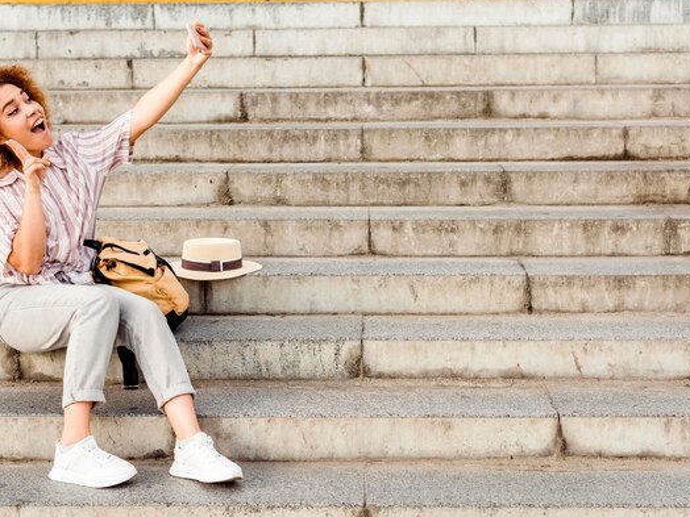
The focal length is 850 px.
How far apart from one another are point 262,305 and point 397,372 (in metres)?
0.84

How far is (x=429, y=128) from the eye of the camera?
5612mm

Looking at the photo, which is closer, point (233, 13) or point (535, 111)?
point (535, 111)

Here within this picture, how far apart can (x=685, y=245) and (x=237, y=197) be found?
2.62 meters

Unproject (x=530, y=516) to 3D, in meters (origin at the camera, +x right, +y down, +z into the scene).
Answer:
(0.71, 0.98, 3.25)

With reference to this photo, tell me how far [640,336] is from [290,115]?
3.09 m

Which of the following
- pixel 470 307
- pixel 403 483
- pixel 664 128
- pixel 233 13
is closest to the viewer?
pixel 403 483

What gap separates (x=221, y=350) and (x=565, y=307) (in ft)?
5.77

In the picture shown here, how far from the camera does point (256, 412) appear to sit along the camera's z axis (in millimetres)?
3670

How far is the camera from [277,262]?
4705mm

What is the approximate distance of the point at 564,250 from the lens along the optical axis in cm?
478

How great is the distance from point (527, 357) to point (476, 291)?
519mm

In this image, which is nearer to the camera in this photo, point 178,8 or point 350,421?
point 350,421

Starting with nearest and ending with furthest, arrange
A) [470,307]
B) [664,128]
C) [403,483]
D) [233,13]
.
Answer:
[403,483], [470,307], [664,128], [233,13]

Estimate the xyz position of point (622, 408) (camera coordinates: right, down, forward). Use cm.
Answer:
(119, 65, 367)

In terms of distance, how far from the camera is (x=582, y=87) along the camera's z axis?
20.1ft

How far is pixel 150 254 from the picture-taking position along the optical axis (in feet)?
12.7

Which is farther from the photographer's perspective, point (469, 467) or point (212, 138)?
point (212, 138)

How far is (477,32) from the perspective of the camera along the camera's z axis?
22.5 ft

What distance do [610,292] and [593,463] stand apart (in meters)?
1.06

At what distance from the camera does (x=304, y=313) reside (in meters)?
4.44

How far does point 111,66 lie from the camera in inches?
260

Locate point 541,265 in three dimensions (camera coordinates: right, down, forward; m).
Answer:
(1.06, 0.04, 4.59)
